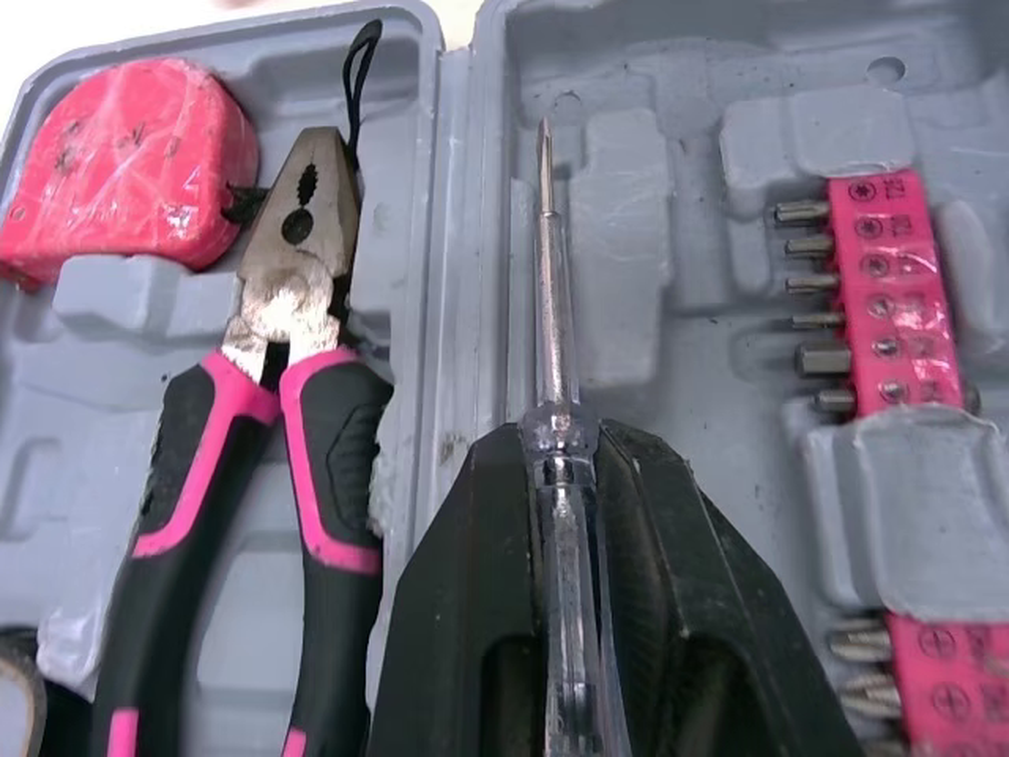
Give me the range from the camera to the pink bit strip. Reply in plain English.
10.6 cm from the camera.
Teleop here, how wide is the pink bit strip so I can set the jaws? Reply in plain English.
1.7 cm, roughly.
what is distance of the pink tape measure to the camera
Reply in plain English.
14.8 cm, roughly.
